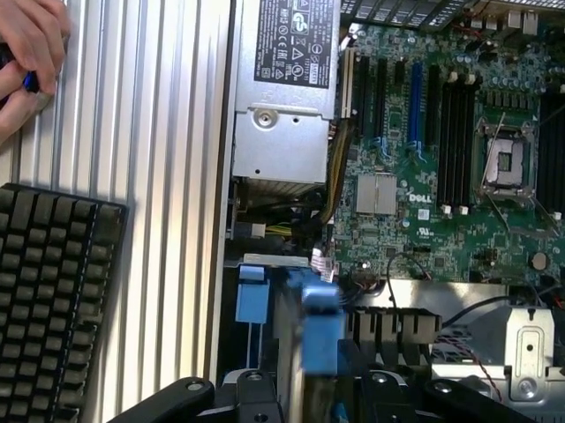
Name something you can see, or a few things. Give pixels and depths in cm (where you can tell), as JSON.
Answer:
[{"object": "disk", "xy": [319, 330]}, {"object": "blue latch", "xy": [252, 303], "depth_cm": 23.3}, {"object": "keyboard", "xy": [53, 299], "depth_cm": 33.7}]

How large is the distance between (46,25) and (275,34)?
25.6 centimetres

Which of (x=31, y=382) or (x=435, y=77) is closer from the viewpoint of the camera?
(x=31, y=382)

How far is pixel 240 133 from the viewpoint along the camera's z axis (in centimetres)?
22.5

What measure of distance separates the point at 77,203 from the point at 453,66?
0.430 m

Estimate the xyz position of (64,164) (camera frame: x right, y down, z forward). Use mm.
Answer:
(-234, -55, 370)

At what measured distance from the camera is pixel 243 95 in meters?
0.223

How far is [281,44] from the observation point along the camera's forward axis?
0.745 ft

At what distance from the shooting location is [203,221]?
38.9 centimetres

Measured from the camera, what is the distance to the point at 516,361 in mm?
312

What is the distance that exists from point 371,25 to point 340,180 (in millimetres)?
206

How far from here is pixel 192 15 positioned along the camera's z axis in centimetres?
38.4

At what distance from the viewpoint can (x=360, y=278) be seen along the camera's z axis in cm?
37.5

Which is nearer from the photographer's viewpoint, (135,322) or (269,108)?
(269,108)

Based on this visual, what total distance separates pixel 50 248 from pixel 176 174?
0.142 meters

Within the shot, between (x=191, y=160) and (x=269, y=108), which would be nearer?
(x=269, y=108)

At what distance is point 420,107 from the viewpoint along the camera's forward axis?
388mm

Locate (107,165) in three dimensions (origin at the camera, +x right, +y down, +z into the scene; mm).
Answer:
(-190, -55, 376)
